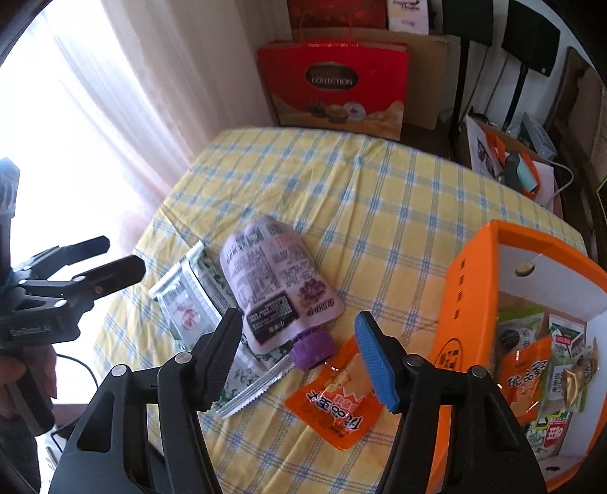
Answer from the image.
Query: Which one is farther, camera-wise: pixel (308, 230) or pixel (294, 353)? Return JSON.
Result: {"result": "pixel (308, 230)"}
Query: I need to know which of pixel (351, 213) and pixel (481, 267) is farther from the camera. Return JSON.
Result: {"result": "pixel (351, 213)"}
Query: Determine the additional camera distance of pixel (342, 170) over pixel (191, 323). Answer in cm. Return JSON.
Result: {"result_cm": 5.9}
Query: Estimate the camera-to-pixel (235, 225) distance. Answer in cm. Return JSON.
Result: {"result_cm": 22.6}
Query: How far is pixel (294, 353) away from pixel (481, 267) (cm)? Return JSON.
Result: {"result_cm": 12.7}
